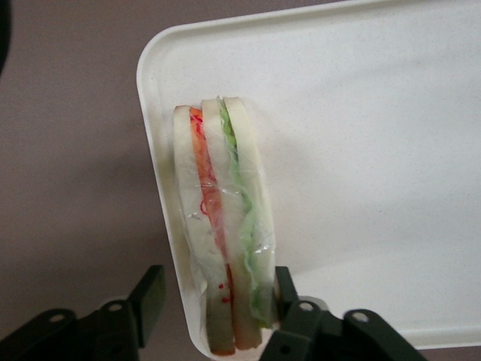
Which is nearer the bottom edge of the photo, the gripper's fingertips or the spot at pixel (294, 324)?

the spot at pixel (294, 324)

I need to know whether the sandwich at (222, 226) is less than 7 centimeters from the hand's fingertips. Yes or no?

yes

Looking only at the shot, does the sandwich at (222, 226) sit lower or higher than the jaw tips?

higher

